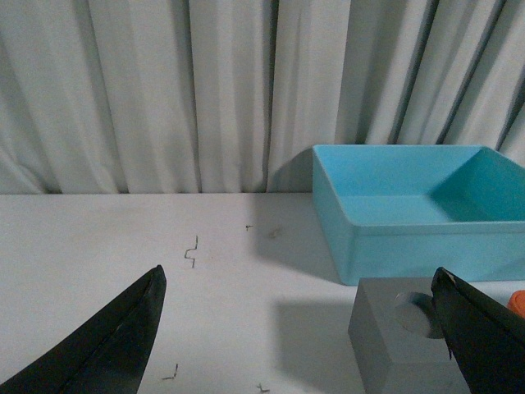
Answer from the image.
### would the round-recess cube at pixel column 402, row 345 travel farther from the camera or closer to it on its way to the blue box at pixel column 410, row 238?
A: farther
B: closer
A

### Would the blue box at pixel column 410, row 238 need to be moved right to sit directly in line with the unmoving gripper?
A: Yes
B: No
B

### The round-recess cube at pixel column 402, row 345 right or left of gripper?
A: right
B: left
A

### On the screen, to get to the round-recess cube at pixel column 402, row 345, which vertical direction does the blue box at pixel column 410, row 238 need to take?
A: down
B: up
A

